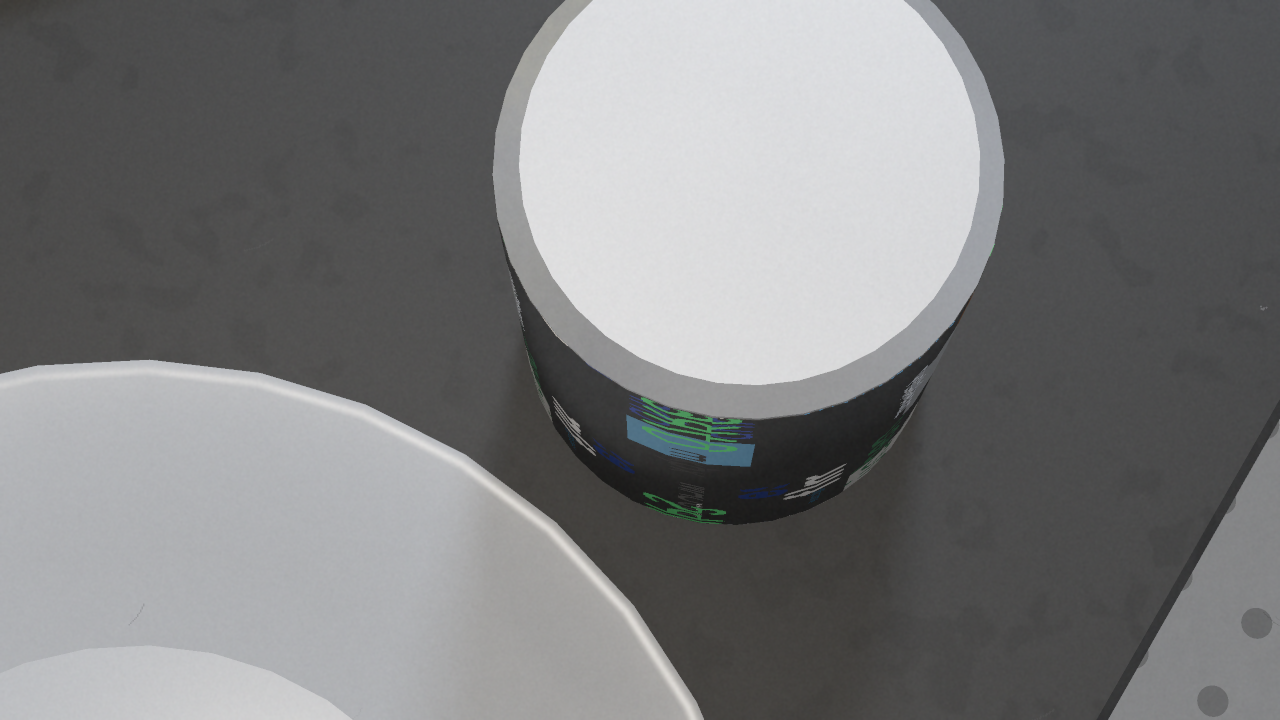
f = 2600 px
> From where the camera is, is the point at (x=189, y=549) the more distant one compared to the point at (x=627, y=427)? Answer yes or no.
yes
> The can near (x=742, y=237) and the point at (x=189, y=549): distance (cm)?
~14.1 cm
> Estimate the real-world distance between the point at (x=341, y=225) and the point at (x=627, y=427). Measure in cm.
They're about 10.7 cm apart.
